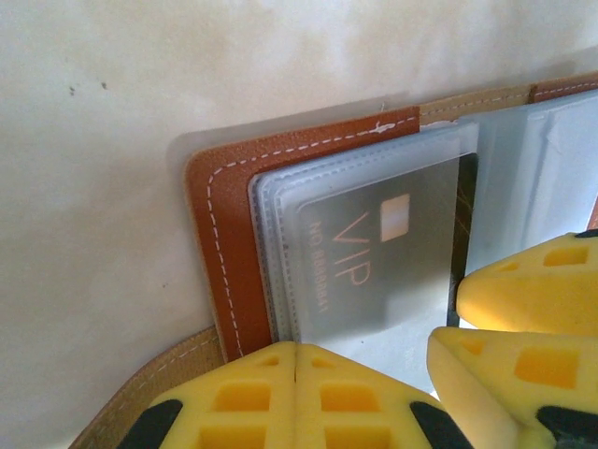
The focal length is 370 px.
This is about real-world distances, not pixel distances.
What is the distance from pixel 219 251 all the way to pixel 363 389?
1.53 inches

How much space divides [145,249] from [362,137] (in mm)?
52

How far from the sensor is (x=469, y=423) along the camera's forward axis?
0.08 m

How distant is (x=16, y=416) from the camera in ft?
0.23

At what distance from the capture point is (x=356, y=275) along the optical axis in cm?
9.1

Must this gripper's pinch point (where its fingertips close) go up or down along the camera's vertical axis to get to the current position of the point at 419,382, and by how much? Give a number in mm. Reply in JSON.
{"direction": "down", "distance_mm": 18}

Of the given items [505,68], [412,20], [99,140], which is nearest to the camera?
[99,140]

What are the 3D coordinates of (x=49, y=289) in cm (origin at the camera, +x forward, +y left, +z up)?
(6.6, 4.4, -1.1)

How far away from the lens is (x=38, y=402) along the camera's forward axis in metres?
0.07

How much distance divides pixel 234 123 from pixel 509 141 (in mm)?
74

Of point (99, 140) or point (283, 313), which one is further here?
point (283, 313)

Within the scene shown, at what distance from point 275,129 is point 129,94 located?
0.03m

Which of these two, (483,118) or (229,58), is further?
(483,118)

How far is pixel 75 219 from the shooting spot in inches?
2.50

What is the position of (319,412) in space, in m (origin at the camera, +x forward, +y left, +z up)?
(0.060, -0.004, -0.030)

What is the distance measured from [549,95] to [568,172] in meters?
0.03

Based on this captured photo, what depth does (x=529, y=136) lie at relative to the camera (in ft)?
0.32

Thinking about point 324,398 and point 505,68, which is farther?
point 505,68

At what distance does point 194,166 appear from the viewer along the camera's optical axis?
67 millimetres

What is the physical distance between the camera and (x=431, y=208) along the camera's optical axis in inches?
3.72

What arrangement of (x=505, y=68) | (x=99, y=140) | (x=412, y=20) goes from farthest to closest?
(x=505, y=68) > (x=412, y=20) > (x=99, y=140)

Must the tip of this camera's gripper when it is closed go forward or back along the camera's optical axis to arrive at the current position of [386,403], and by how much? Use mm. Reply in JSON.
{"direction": "back", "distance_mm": 31}

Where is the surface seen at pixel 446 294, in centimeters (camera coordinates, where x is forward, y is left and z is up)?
(11.2, -4.7, -2.0)

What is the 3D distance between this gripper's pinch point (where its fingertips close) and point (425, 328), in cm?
4.5

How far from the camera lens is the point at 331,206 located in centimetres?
8.0

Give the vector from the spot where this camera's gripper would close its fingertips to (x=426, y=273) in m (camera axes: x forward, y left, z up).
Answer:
(0.010, -0.037, 0.021)
